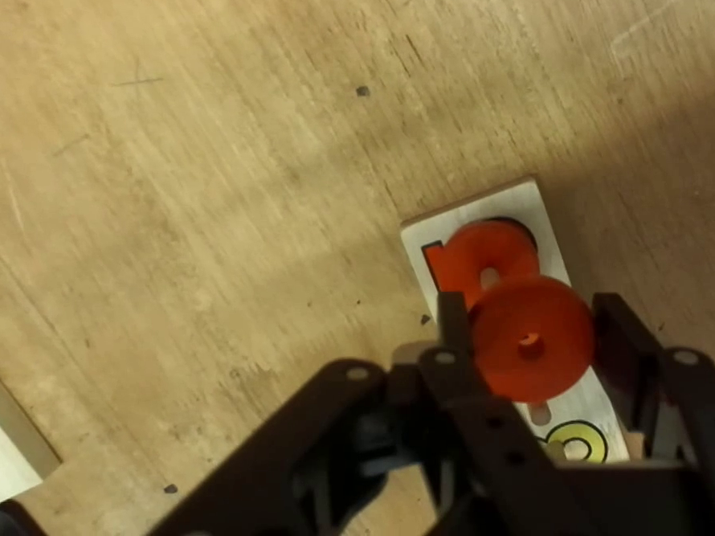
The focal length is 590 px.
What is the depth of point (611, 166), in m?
0.220
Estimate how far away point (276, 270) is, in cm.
23.7
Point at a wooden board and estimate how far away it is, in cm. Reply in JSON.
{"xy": [584, 420], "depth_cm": 24.1}
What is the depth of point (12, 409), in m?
0.256
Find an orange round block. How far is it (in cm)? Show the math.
Position in the image: (530, 317)
Endpoints: (525, 276), (541, 401)
Size in pixels = sqrt((541 - 525)^2 + (401 - 276)^2) = 126 px
Actual size: about 3.6 cm
Distance from the camera = focal length * actual size / size in pixels = 590 * 3.6 / 126 = 16.9 cm
